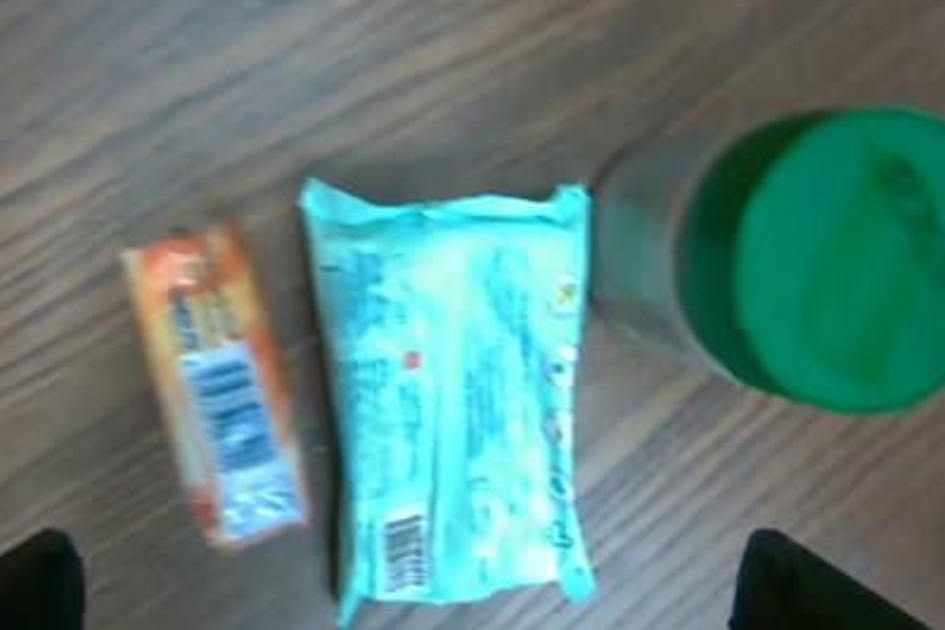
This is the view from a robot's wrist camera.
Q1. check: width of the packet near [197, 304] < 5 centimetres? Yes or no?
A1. yes

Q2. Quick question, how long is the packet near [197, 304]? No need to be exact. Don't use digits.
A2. seven centimetres

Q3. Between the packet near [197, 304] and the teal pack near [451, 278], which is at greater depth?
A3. the teal pack

